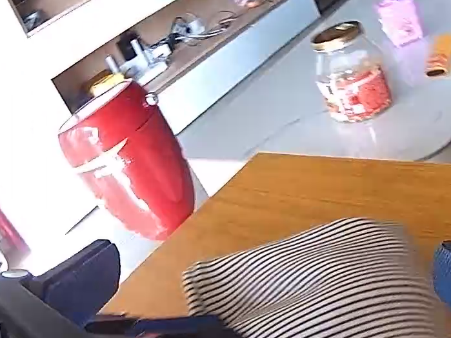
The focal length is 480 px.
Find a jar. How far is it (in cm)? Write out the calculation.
Location: (350, 64)
Opposite edges: (338, 24), (361, 121)
Size in pixels = √((361 − 338)² + (121 − 24)²) = 100 px
Actual size ≈ 16.1 cm
Depth = focal length × actual size / size in pixels = 480 × 16.1 / 100 = 77.3 cm
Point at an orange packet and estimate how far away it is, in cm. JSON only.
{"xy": [442, 46], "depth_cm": 85.6}
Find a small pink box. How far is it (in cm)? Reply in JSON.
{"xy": [399, 20], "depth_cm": 92.6}
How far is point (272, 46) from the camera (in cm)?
261.3
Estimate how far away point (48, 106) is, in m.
1.745
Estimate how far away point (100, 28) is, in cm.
197.6
